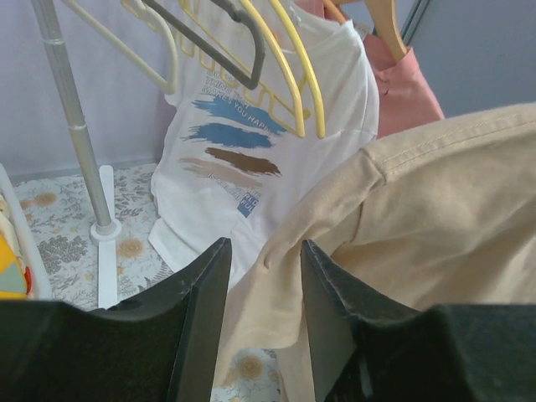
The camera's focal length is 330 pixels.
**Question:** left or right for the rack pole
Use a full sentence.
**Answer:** To reach the rack pole, the hand has to go left.

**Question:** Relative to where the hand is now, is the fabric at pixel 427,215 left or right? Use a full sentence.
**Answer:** From the hand's current position, the fabric at pixel 427,215 is to the right.

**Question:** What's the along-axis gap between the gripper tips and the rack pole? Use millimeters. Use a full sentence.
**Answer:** Along the tool axis, the rack pole sits beyond the tool tip by 299 mm.

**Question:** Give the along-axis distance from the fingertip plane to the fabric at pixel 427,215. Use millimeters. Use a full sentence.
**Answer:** The forward offset of the fabric at pixel 427,215 from the gripper's fingertips along the gripper's axis is 38 mm.

